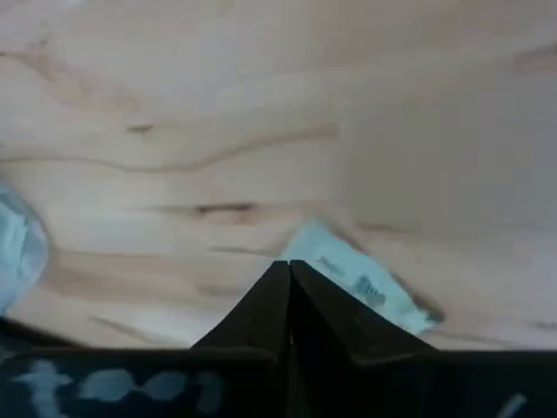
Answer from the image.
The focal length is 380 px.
From the viewpoint of this photo, the sachet near (303, 246) is 133 millimeters away.
The camera sees point (268, 376) at a depth of 35 millimeters.
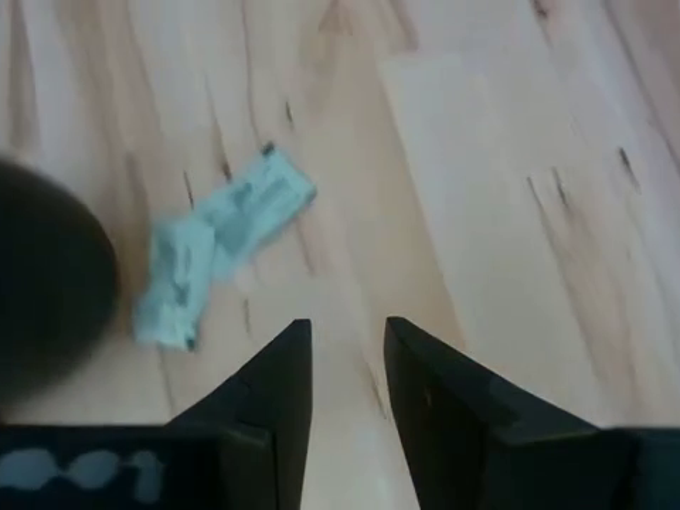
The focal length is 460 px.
From the viewpoint of this photo, the table near (492, 213) is 193 millimeters away.
The camera sees point (393, 63) at a depth of 209 millimeters.
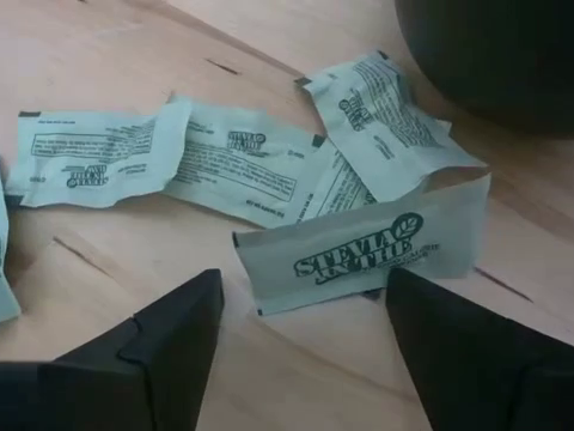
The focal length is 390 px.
From the viewpoint of this photo, the cup near (531, 60) is 95 millimeters away.
The camera sees point (18, 79) at a depth of 124 millimeters.
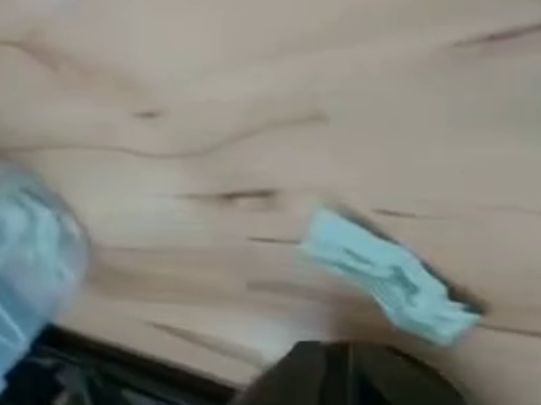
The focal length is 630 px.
From the viewpoint of this photo, point (158, 239) is 281 millimeters away.
The camera sees point (146, 231) at a depth of 281 millimeters.
